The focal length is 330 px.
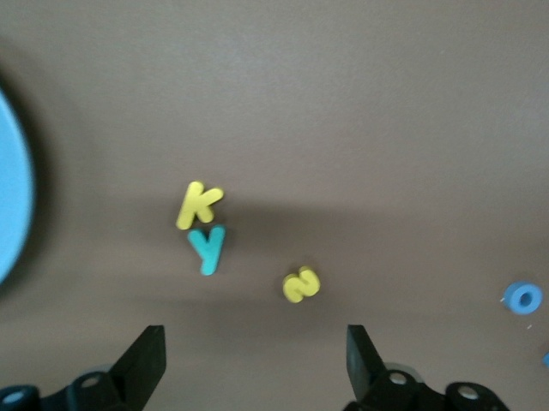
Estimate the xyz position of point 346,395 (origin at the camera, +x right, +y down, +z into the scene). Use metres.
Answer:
(0.055, 0.147, 0.261)

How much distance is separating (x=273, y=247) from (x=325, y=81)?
0.116 m

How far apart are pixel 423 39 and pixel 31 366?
352mm

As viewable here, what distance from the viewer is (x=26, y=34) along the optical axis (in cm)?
19.7

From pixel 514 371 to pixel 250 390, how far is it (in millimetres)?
214

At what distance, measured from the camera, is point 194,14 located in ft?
0.661

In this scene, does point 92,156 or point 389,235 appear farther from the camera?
point 389,235

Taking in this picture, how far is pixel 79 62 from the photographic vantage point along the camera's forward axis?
0.661ft

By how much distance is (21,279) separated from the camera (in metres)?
0.224

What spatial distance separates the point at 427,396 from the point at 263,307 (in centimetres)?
15.0

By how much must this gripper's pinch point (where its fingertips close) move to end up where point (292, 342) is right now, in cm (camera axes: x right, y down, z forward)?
(2.2, 3.8, 8.5)

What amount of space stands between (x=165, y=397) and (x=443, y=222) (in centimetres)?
24.5

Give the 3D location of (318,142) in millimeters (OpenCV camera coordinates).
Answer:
(28, -45, 222)

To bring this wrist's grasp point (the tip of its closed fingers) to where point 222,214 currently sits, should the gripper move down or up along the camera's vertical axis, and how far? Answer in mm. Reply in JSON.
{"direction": "up", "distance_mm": 59}

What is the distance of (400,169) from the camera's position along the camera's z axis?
22.9 cm

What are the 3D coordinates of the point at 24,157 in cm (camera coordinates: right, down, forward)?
(-14.1, -2.9, 18.3)

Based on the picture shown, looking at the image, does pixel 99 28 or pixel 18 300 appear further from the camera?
pixel 18 300

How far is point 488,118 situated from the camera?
0.744ft

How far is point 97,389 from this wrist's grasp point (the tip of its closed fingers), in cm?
7.8

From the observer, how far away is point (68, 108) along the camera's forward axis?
0.206m

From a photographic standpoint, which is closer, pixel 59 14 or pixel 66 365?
pixel 59 14

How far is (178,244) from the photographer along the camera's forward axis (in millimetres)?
228

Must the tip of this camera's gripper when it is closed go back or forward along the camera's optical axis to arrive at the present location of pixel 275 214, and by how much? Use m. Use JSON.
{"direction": "forward", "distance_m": 0.065}

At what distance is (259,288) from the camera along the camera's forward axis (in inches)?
9.40

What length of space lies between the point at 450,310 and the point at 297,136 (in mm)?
177
